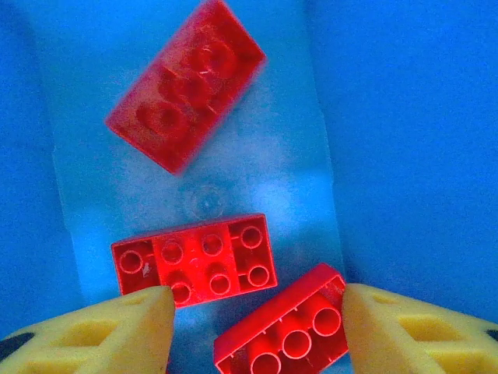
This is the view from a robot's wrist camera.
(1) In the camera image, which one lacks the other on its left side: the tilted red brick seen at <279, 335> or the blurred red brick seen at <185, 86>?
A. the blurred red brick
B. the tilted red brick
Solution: A
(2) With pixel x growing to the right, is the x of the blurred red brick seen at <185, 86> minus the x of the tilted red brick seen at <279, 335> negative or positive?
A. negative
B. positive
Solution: A
